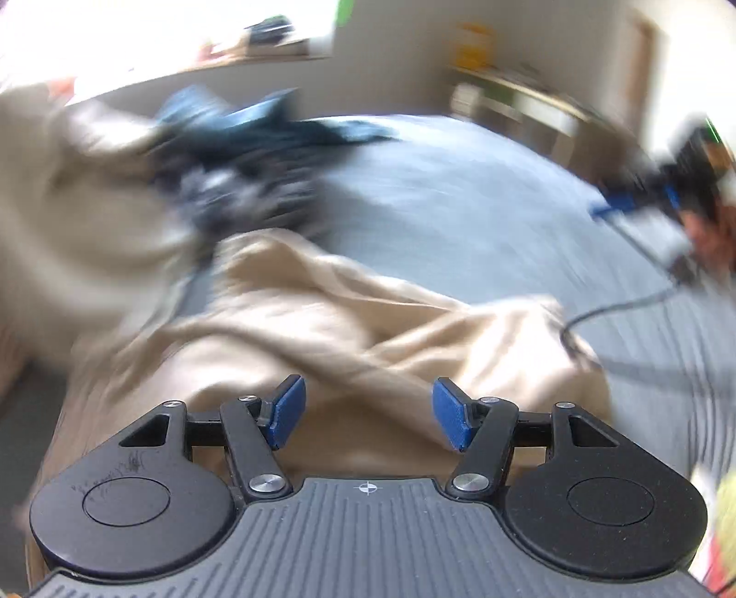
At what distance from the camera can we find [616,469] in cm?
5.6

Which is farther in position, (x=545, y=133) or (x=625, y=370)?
(x=545, y=133)

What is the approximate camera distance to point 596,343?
1.142 feet

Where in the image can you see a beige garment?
(331, 322)

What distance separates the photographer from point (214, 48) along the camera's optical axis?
1287 mm

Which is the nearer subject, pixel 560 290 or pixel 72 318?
pixel 72 318

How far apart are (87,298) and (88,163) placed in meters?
0.18

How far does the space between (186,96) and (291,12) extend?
157.0cm

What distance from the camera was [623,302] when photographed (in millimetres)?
418

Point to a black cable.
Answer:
(617,308)

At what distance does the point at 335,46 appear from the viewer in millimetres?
1270

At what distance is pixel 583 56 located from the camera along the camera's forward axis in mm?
1223

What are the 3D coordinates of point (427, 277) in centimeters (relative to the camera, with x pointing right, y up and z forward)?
(6.6, 2.9, 39.1)

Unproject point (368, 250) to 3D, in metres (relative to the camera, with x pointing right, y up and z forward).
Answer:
(-0.001, 0.063, 0.415)

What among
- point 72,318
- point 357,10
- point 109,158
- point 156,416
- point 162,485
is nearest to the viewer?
point 162,485

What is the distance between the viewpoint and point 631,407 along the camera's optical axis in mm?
284

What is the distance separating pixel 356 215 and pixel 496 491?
44.5 centimetres

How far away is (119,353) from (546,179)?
92.1cm

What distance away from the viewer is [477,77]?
1446 millimetres
